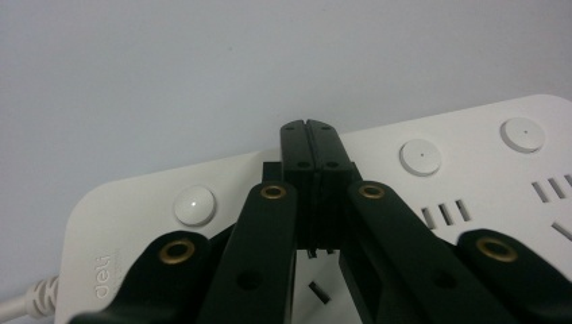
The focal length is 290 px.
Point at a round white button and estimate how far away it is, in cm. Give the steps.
Location: (420, 155)
Opposite edges: (399, 157), (440, 157)
Size in pixels = 440 - 399 = 41 px
Physical size ≈ 1.5 cm
Distance from the camera = focal length × physical size / size in pixels = 290 × 1.5 / 41 = 10.6 cm
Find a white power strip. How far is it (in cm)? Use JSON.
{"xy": [474, 164], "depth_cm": 11.1}
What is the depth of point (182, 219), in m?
0.104
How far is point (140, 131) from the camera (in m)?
0.158
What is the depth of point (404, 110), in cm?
15.9
